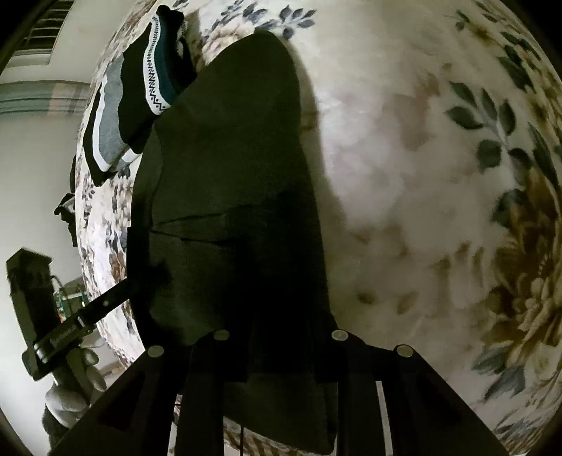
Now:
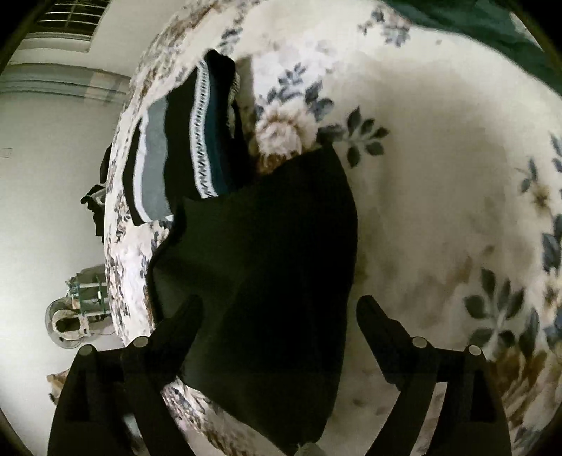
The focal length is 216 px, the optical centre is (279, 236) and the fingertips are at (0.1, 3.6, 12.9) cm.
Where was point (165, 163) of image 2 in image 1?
[120, 101]
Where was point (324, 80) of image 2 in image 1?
[258, 1]
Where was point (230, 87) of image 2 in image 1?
[179, 27]
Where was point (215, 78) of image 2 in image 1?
[166, 21]
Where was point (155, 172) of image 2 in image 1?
[111, 115]
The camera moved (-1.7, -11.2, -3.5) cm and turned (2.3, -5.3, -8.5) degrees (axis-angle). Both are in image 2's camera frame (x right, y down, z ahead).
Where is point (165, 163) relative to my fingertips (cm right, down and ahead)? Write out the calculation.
Same point in image 1: (120, 101)
Lens distortion: too large to triangulate
Estimated depth ≈ 25.7 cm
Right of the camera ≈ -15.7 cm
Down from the camera ≈ -10.2 cm
Offset = (right, down, depth) - fingertips = (-15.7, -10.2, 25.7) - (0.1, 3.6, 12.9) = (-15.8, -13.8, 12.8) cm
Would the fingertips close on that exact spot? no
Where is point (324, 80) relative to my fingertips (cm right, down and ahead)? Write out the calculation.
Same point in image 1: (258, 1)
Lens distortion: too large to triangulate
Estimated depth ≈ 18.1 cm
Right of the camera ≈ 4.8 cm
Down from the camera ≈ -16.5 cm
Offset = (right, down, depth) - fingertips = (4.8, -16.5, 18.1) - (0.1, 3.6, 12.9) = (4.7, -20.1, 5.2) cm
Would the fingertips close on that exact spot? no
